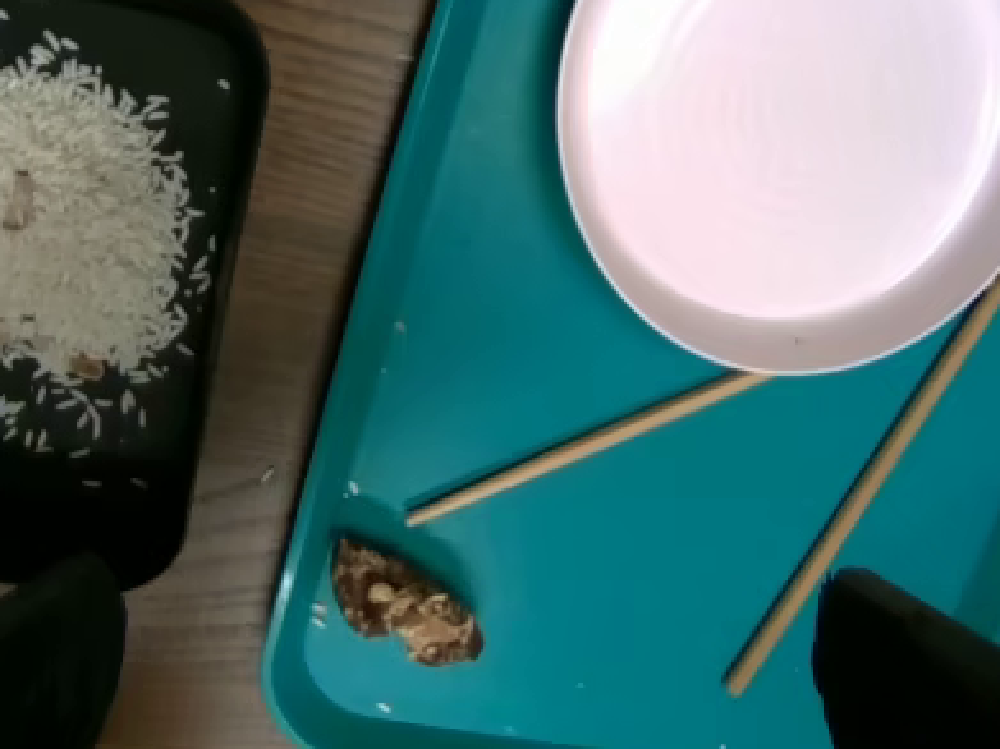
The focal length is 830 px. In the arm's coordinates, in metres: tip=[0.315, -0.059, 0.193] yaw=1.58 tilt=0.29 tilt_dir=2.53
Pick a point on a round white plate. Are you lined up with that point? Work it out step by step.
Round white plate: pixel (819, 60)
Going straight down, the gripper lands at: (375, 283)
Gap right in the picture ~ 0.156 m
Gap up in the picture ~ 0.075 m
Picture right, in the arm's axes = (cos(yaw), sin(yaw)) = (cos(1.58), sin(1.58)) = (-0.009, 1.000)
Picture up, in the arm's axes = (-sin(yaw), cos(yaw)) = (-1.000, -0.009)
Move = gap right * picture right + gap up * picture up = 0.156 * (-0.009, 1.000) + 0.075 * (-1.000, -0.009) = (-0.076, 0.155) m
Target = tip + move = (0.315, -0.059) + (-0.076, 0.155) = (0.239, 0.096) m
Length of the move = sqrt((-0.076)**2 + 0.155**2) = 0.173 m
Lined up (within 0.02 m)? 0.173 >= 0.02, so no
